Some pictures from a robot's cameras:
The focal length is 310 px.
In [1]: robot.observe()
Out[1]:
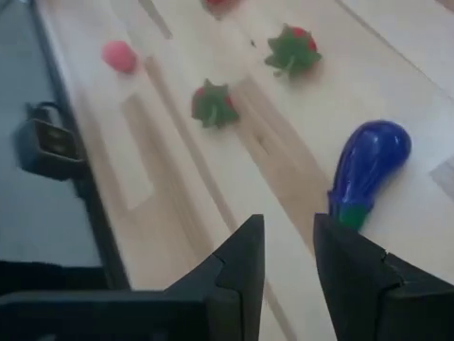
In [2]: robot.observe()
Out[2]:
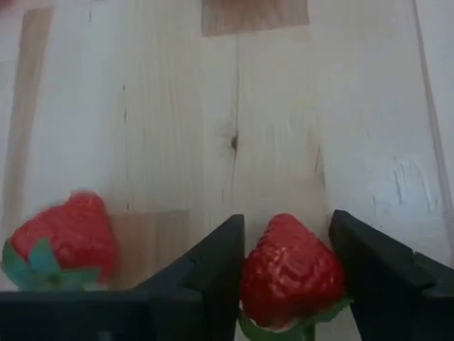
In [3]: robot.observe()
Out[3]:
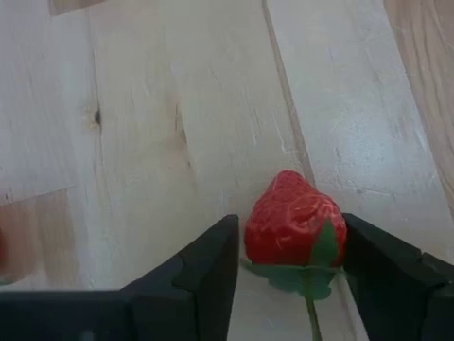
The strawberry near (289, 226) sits 83 mm from the camera.
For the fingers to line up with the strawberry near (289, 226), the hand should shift 3 mm to the left.
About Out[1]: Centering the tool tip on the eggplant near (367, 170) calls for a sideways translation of 52 mm to the right.
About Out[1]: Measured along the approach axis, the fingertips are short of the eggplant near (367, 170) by 75 mm.
